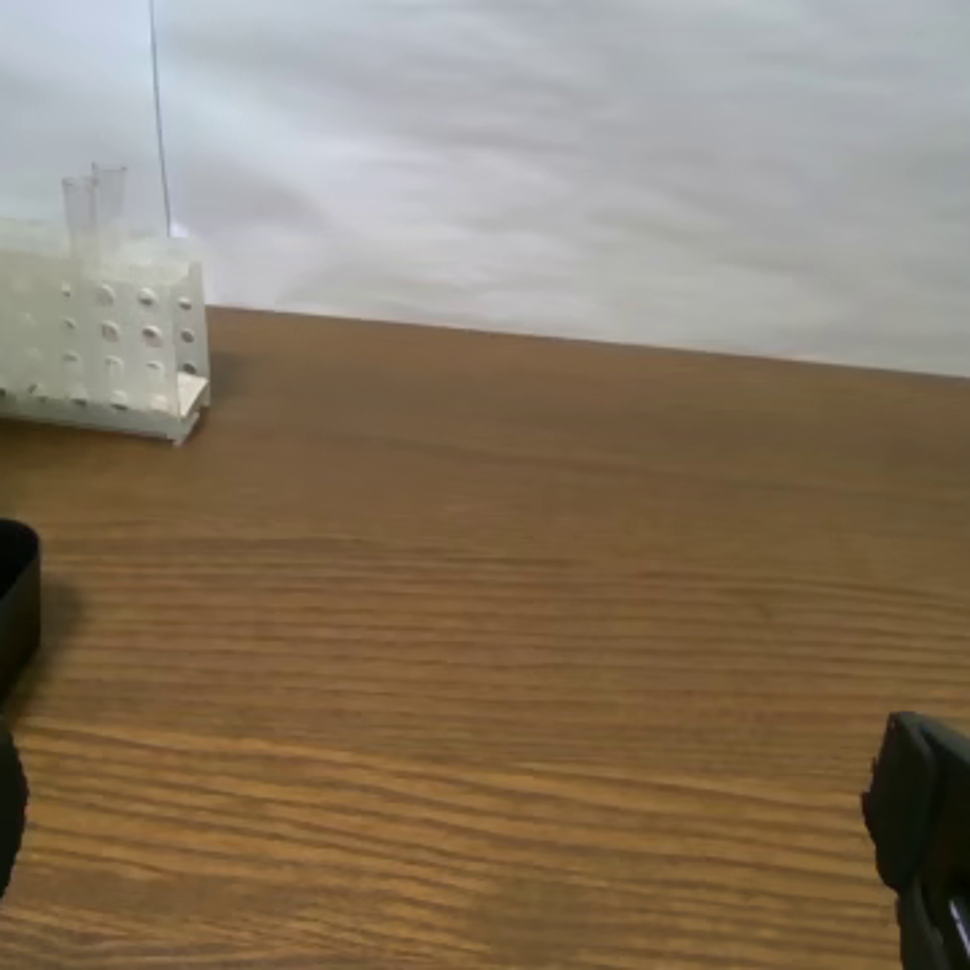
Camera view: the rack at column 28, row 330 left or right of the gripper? Left, that's it.
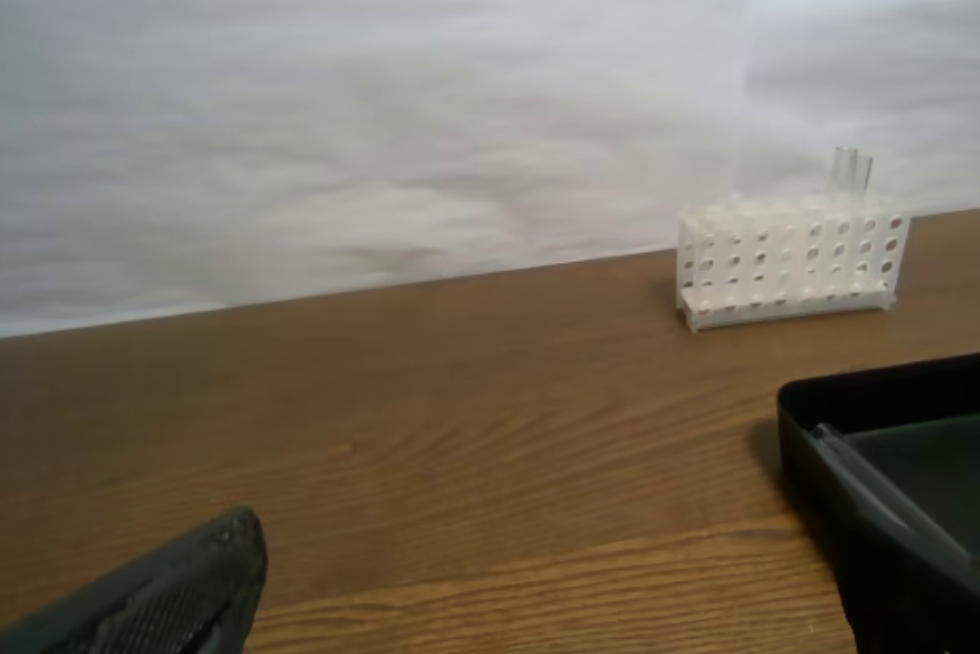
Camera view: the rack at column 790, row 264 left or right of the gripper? Right, that's it.
